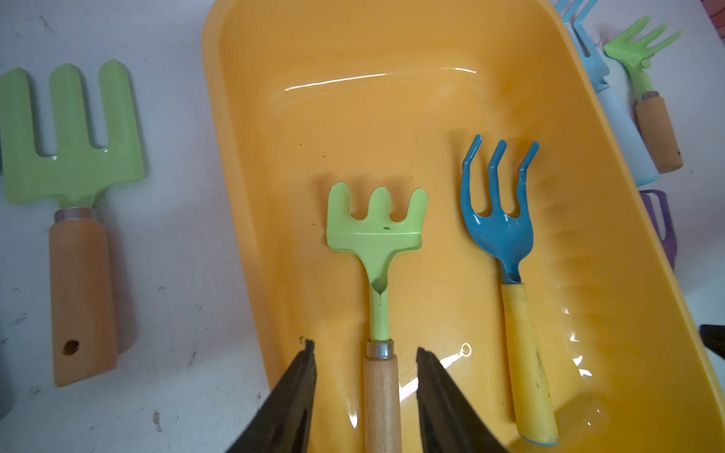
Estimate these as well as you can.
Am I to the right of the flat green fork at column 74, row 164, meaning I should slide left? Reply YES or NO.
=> YES
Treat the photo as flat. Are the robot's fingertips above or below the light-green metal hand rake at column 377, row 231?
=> In the photo, the robot's fingertips are below the light-green metal hand rake at column 377, row 231.
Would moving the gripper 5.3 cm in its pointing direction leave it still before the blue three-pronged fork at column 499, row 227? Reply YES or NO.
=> YES
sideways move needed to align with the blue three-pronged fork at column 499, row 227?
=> Roughly 11.4 cm right for the blue three-pronged fork at column 499, row 227.
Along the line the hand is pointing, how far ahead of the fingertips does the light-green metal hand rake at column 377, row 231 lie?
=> About 10.0 cm, forward only.
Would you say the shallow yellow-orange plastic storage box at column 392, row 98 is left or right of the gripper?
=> Looks like right.
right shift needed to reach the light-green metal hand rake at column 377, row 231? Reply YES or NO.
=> YES
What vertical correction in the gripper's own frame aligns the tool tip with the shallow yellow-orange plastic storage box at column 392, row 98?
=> The up/down offset of the shallow yellow-orange plastic storage box at column 392, row 98 from the tool axis, in the gripper frame, is 7.9 cm up.
